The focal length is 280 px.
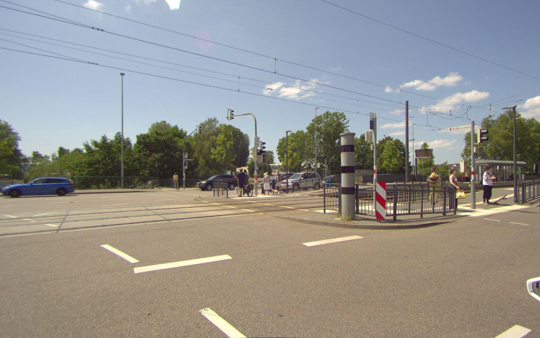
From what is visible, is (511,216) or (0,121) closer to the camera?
(511,216)

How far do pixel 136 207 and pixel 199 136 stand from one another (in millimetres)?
57424

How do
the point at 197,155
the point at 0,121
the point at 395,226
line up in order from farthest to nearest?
1. the point at 197,155
2. the point at 0,121
3. the point at 395,226

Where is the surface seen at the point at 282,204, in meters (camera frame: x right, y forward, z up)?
(0.43, 11.46, -1.33)

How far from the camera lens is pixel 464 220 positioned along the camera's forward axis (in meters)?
8.21

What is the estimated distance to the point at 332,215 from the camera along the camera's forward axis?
27.6ft

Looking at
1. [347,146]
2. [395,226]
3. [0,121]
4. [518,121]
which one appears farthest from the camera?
[518,121]

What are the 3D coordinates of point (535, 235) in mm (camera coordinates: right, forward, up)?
(6048, 6363, -1427)

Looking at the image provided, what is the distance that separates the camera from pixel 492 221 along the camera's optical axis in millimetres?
7844

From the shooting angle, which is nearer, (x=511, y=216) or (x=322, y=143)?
(x=511, y=216)

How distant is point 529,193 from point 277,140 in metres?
64.0

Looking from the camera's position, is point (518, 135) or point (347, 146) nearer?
point (347, 146)

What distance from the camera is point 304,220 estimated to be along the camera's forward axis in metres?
7.87

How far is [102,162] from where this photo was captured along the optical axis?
50.0 metres

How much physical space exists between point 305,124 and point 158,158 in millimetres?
33710

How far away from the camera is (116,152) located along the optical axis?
182 ft

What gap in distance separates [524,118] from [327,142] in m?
57.7

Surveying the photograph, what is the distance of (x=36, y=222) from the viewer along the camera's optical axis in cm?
750

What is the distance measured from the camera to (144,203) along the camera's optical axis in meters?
12.4

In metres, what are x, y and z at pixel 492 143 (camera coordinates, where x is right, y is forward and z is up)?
(58.73, 73.80, 7.02)

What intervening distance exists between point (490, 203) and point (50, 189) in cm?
2831

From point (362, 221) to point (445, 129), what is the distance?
800 centimetres

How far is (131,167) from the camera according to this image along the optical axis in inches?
2117
